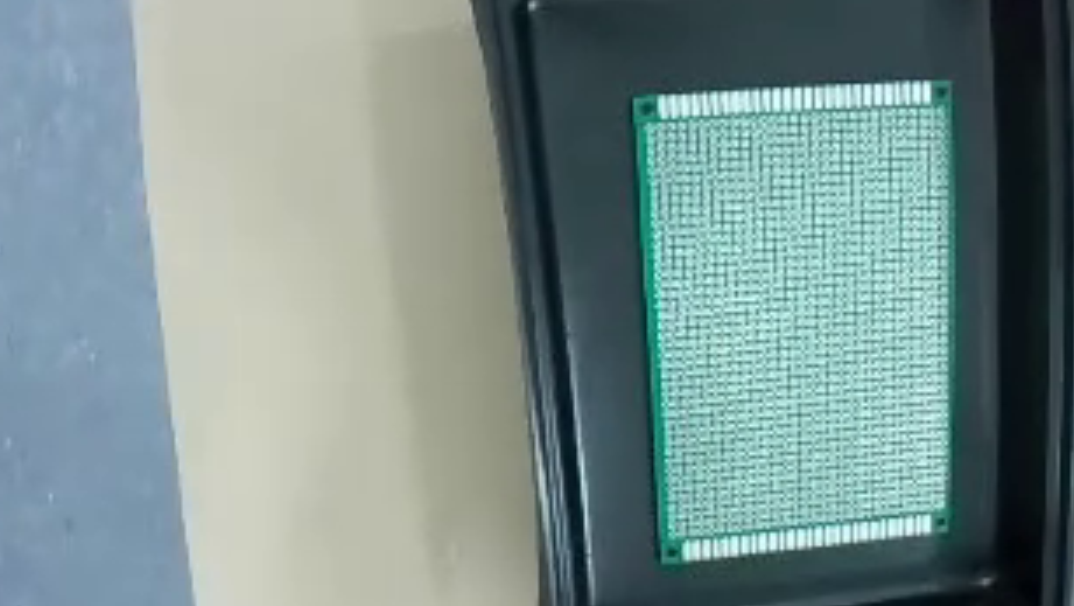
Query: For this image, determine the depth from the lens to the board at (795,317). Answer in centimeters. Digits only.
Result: 30.6
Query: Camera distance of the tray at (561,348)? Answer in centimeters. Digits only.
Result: 29.5
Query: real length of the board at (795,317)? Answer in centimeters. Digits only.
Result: 11.9
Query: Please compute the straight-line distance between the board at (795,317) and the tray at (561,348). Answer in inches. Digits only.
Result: 2.4
